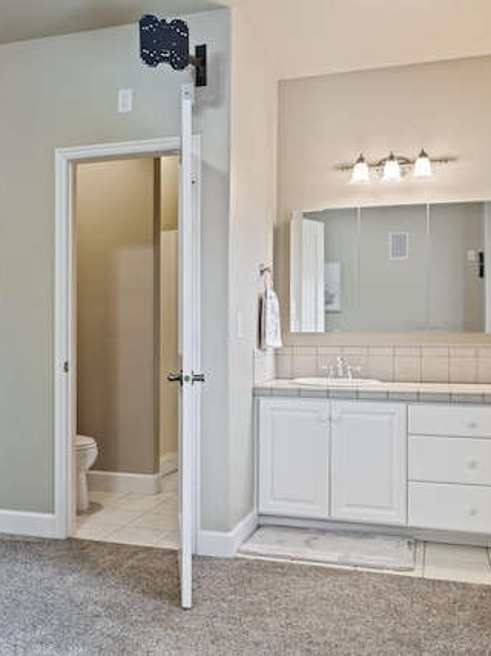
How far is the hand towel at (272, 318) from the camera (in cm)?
368.6
